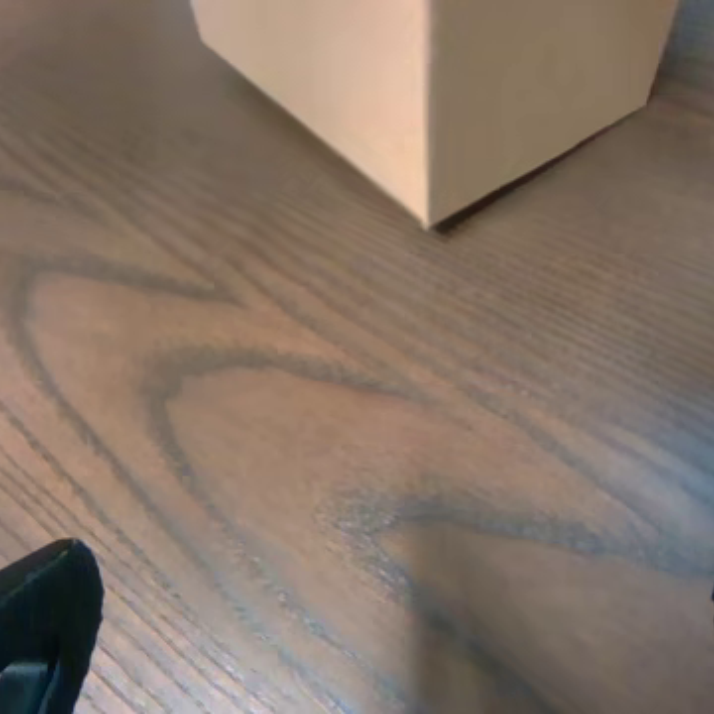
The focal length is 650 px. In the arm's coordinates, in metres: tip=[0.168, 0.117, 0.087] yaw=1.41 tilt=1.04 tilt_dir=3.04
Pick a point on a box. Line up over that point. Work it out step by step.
Box: pixel (451, 90)
Spot straight below the gripper: (435, 686)
Gap right in the image ≈ 0.014 m
Gap up in the image ≈ 0.167 m
Image right, in the arm's axes = (cos(yaw), sin(yaw)) = (cos(1.41), sin(1.41)) = (0.160, 0.987)
Image up, in the arm's axes = (-sin(yaw), cos(yaw)) = (-0.987, 0.160)
Move = gap right × image right + gap up × image up = 0.014 × (0.160, 0.987) + 0.167 × (-0.987, 0.160) = (-0.163, 0.041) m
Target = tip + move = (0.168, 0.117) + (-0.163, 0.041) = (0.005, 0.158) m
Distance to move = √((-0.163)² + 0.041²) = 0.168 m
Lined up already (within 0.02 m)? 0.168 ≥ 0.02, so no
